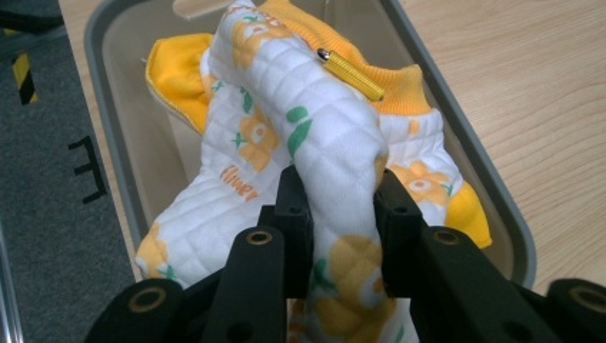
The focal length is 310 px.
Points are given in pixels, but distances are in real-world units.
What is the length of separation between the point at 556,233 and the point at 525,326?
0.258 metres

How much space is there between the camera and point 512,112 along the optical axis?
0.269 m

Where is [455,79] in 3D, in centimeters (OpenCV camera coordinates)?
(13.7, -8.3, 27.8)

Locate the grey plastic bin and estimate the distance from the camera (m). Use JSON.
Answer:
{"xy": [107, 92], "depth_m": 0.189}

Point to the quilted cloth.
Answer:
(322, 135)

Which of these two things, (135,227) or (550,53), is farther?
(550,53)

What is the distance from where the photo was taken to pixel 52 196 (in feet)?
2.872

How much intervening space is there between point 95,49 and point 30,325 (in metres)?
0.971

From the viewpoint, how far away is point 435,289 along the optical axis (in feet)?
0.208

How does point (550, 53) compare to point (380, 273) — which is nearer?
point (380, 273)

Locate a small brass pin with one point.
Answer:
(350, 73)

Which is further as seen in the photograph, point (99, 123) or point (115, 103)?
point (99, 123)

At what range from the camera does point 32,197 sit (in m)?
0.876

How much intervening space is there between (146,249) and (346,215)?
0.247 ft

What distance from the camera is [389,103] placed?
0.450 feet

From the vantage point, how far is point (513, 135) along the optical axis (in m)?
0.264

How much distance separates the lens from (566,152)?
0.259 m

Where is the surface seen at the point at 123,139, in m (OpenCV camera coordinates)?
(-0.108, -0.019, 0.185)

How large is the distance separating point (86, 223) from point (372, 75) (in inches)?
38.62

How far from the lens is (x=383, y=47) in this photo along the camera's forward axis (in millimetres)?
222
